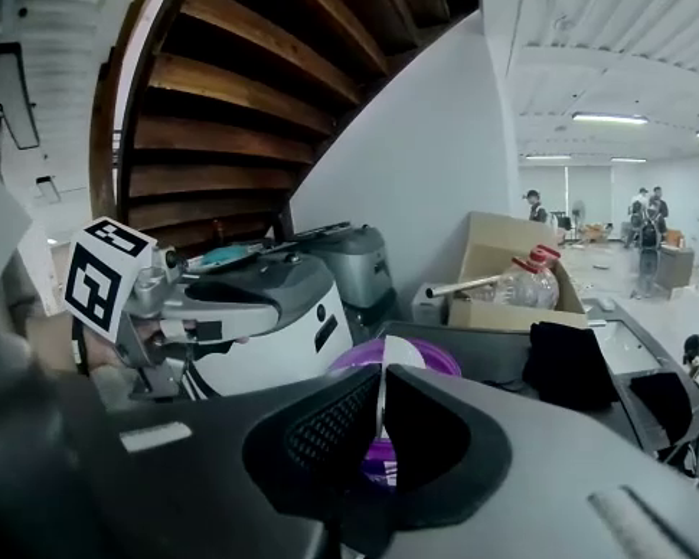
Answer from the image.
From the tub seen at (438, 360) to the spoon handle seen at (379, 418) it is 0.198 m.
In this image, the depth of the tub seen at (438, 360) is roughly 0.269 m.
The camera is separated from the spot at pixel (284, 213) by 1.945 m.
